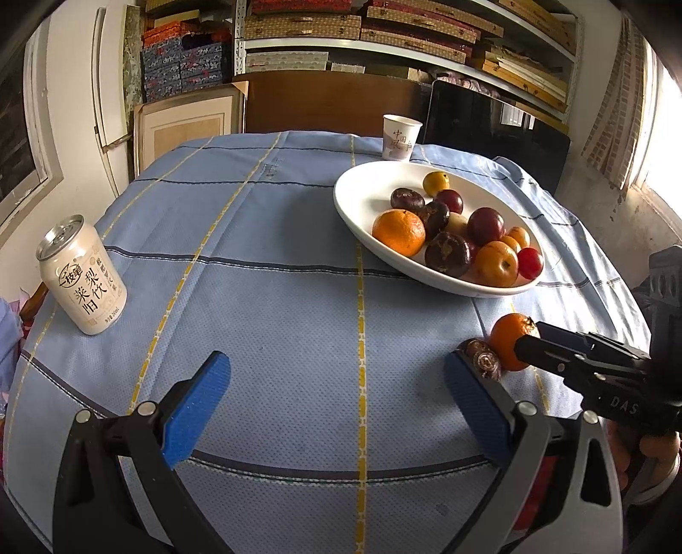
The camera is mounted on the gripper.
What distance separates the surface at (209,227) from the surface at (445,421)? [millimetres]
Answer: 287 millimetres.
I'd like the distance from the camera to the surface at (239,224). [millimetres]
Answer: 269 millimetres.
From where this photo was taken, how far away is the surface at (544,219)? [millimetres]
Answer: 354 millimetres.
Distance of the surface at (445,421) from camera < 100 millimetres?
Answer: No.
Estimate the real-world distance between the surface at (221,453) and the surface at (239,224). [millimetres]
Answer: 225 millimetres.
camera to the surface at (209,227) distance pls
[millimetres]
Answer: 262 millimetres.
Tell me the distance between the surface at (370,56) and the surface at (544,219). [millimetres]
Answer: 1180 millimetres.
